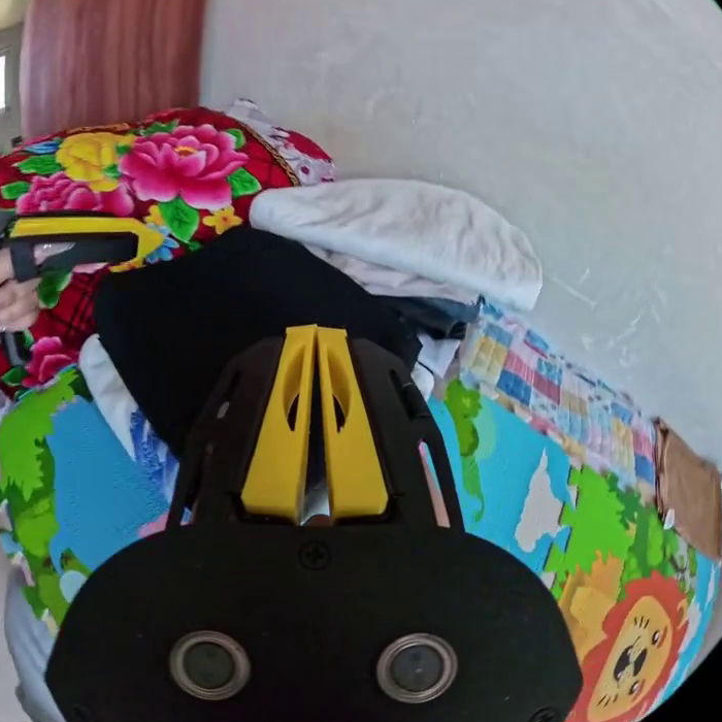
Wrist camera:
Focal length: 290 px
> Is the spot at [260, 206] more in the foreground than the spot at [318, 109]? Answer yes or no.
Yes
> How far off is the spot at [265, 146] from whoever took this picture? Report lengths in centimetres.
59.0 cm
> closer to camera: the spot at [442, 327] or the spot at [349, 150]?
The spot at [442, 327]
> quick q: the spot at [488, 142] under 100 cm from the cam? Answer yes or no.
Yes
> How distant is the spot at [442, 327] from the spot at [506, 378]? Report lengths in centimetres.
28.0 cm
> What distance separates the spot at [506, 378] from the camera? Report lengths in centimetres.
61.3 cm
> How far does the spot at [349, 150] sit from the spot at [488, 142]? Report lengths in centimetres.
41.5 cm
